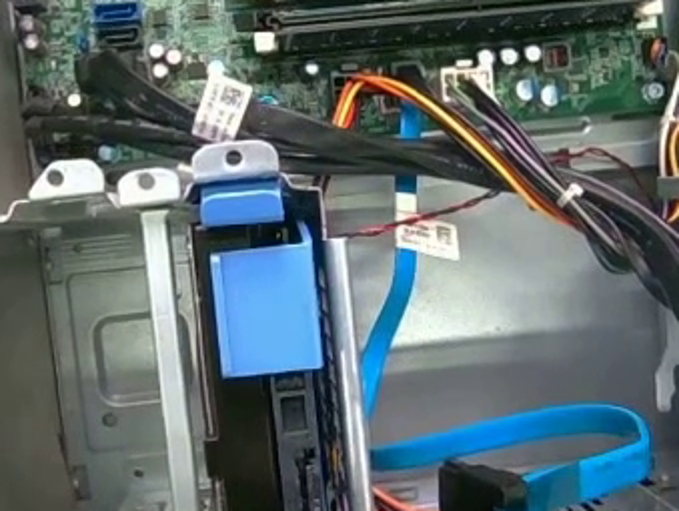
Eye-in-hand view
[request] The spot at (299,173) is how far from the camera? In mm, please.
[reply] 246 mm
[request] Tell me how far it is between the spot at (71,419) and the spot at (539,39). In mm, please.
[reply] 233 mm
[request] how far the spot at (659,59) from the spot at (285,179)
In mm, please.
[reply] 206 mm
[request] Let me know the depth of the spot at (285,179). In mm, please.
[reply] 167 mm
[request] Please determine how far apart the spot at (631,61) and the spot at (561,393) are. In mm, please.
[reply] 136 mm
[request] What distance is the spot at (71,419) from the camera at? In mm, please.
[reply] 308 mm
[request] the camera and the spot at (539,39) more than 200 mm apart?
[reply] yes
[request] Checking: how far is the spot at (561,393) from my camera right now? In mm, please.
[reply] 336 mm
